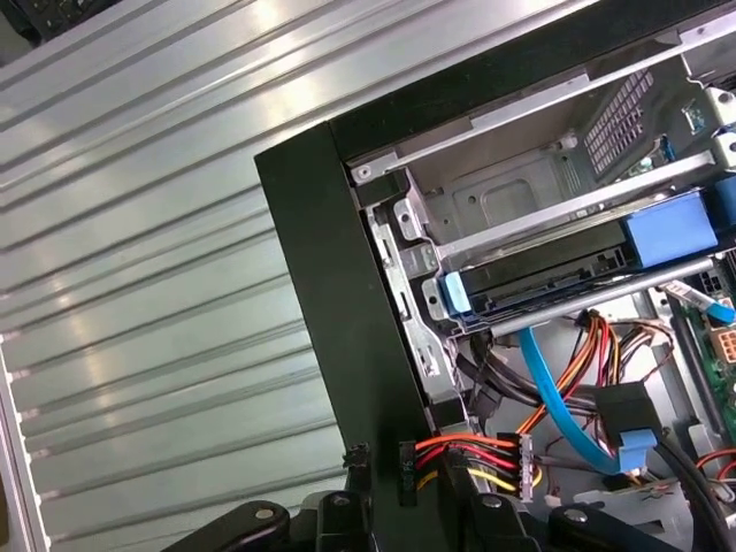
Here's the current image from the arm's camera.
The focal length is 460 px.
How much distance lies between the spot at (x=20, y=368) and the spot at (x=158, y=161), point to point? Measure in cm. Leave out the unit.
24.7

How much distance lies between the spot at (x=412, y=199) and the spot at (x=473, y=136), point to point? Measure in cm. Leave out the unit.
3.6

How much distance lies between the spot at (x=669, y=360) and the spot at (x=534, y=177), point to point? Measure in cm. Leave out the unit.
15.5

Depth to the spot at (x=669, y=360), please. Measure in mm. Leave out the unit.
302

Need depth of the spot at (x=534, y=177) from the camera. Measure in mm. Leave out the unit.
328

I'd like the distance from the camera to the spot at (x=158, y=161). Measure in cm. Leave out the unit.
40.4

